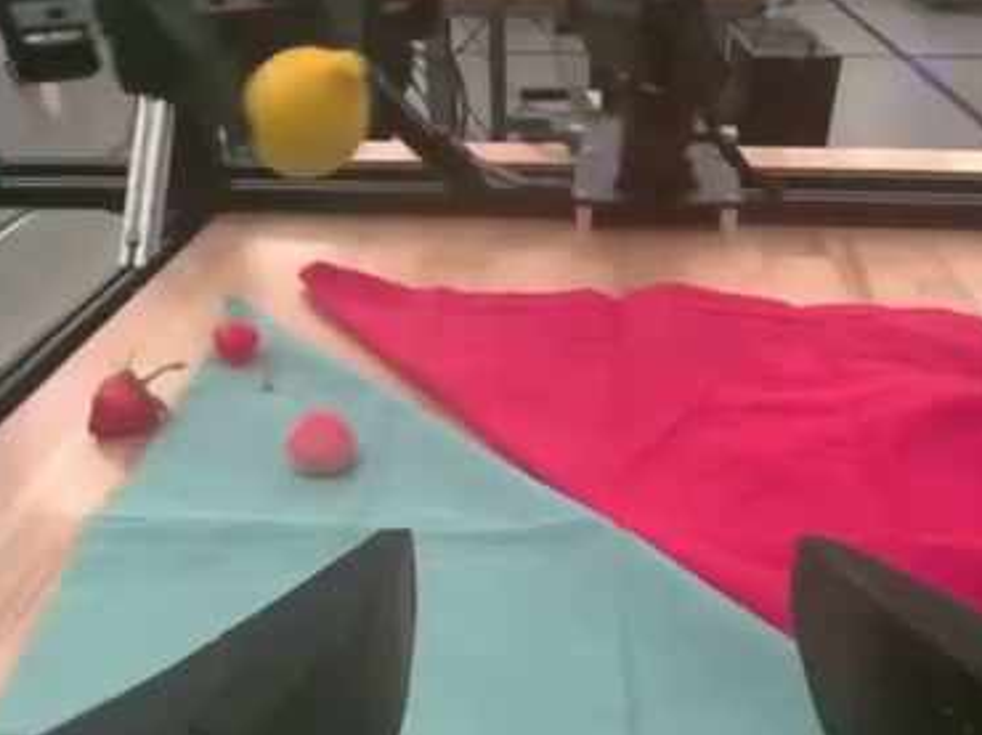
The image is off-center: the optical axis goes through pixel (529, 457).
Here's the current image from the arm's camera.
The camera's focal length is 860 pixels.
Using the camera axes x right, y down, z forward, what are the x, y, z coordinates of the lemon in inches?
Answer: -3.1, -5.1, 12.1
